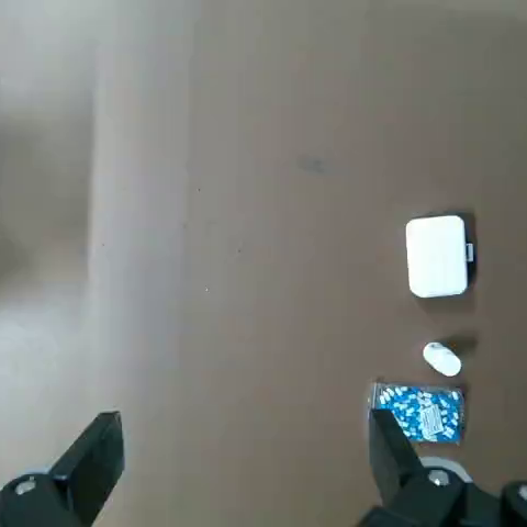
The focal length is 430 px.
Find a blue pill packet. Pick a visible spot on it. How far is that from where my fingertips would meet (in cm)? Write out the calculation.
Where the fingertips would meet: at (249, 414), depth: about 15.6 cm
Blue pill packet: at (428, 412), depth: about 62.3 cm
Ahead = object depth - fingertip depth = 62.3 - 15.6 = 46.7 cm
Right of the fingertips: about 23.8 cm
Down from the fingertips: about 16.2 cm
Straight-line distance = sqrt(ahead^2 + right^2 + down^2) = sqrt(46.7^2 + 23.8^2 + 16.2^2) = 54.9 cm
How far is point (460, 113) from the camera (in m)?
0.589
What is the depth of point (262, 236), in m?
0.600
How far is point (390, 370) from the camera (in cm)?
62.6
